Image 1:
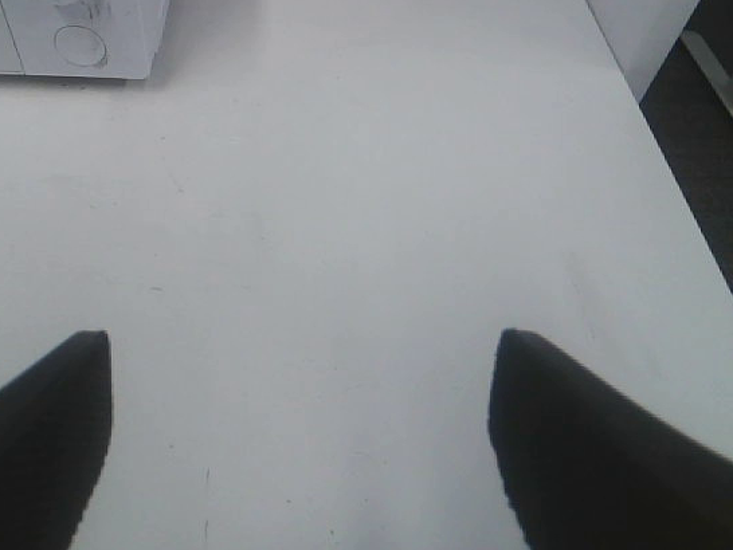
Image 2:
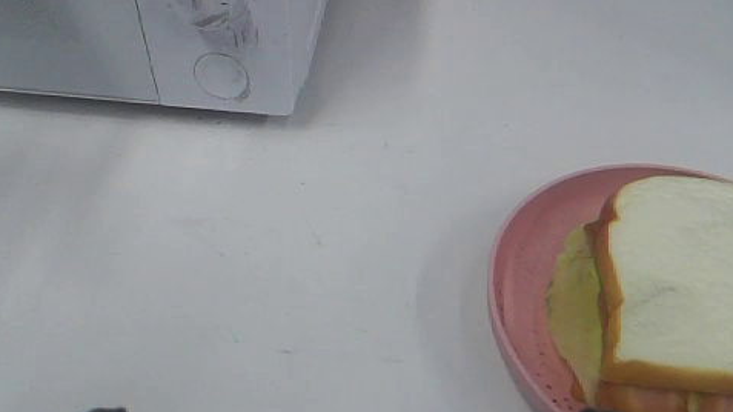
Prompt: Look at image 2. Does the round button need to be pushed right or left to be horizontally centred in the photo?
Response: right

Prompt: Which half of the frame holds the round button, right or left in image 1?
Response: left

